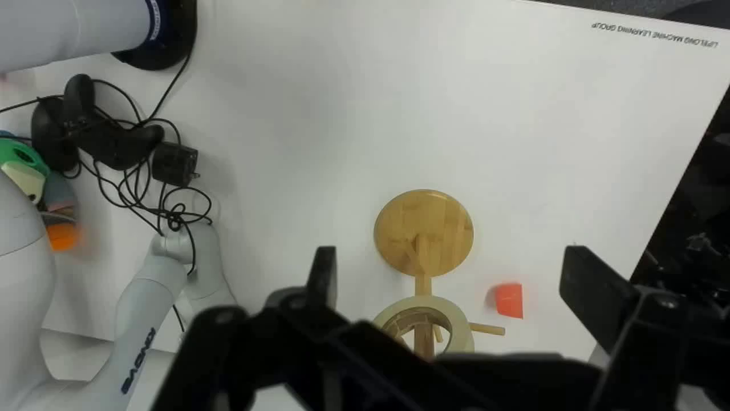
Comparing pixel <667, 312> with pixel <141, 56>, the object at greater depth is pixel <141, 56>.
The distance between the camera and pixel <187, 196> comes out to 71 cm.
In camera coordinates, pixel <661, 111> has a depth of 57 cm.
The depth of pixel <110, 208> exceeds that of pixel <601, 39> by 20 cm.
The camera is separated from pixel <686, 131> by 58 cm.
Taking depth into account, pixel <110, 208> and pixel <667, 312> are 83 cm apart.
A string stretched from pixel <187, 196> to pixel <686, 131> would measure 76 cm.
